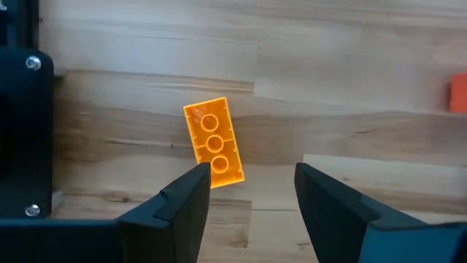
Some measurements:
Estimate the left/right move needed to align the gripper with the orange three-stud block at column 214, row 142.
2.6 cm to the left, approximately.
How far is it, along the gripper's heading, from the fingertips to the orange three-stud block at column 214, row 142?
Looks like 6.2 cm.
